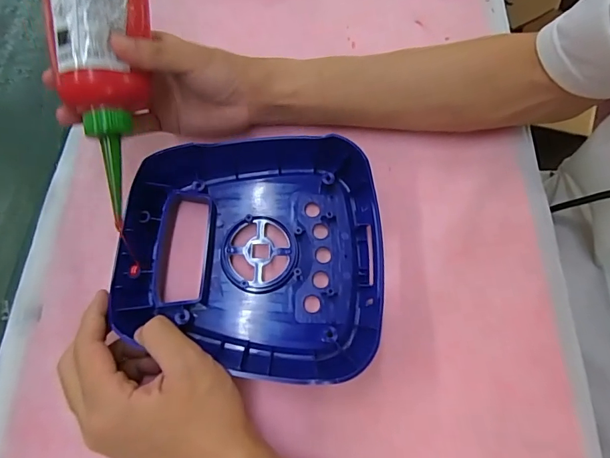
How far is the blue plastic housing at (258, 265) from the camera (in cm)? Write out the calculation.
Endpoints: (114, 260), (384, 258)
Actual size ≈ 19.2 cm
Apparent size = √((384 - 114)² + (260 - 258)²) = 270 px
Focal length ≈ 420 px
Depth = focal length · actual size / apparent size = 420 · 19.2 / 270 = 29.9 cm
